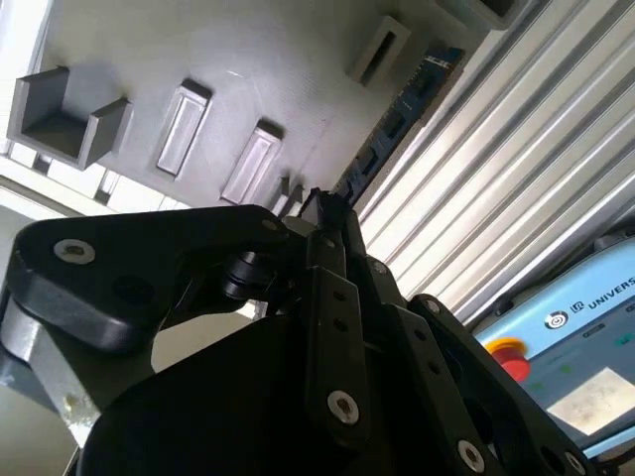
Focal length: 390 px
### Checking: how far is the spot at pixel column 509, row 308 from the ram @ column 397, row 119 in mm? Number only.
228

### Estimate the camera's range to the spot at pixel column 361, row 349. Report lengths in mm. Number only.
79

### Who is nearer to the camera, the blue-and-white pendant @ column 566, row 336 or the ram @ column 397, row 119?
ram

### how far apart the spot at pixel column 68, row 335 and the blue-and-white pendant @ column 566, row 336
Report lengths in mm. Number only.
350

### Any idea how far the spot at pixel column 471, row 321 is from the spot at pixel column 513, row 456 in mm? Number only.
272

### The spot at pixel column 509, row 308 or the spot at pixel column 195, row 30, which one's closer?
spot at pixel column 195, row 30

